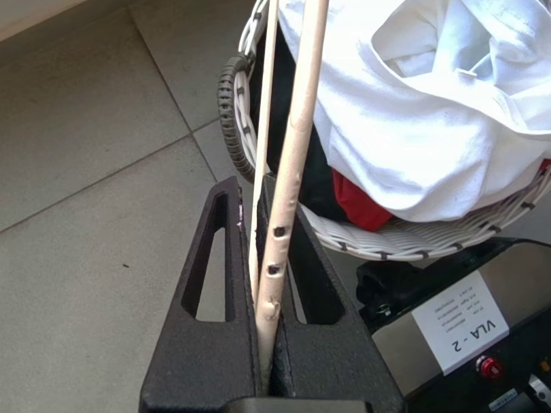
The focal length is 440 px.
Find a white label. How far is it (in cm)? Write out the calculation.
Pixel: (458, 318)
Opposite edges: (427, 343), (495, 302)
Size in pixels = √((495 − 427)² + (343 − 302)²) = 79 px
Actual size ≈ 10.6 cm
Distance from the camera = focal length × actual size ÷ size in pixels = 440 × 10.6 ÷ 79 = 59.0 cm
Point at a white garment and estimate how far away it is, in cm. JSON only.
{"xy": [470, 90], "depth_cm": 37.7}
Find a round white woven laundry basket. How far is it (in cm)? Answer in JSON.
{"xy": [407, 242], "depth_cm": 48.9}
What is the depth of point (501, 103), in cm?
37.0
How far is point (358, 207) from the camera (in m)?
0.50
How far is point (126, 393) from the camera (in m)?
0.79
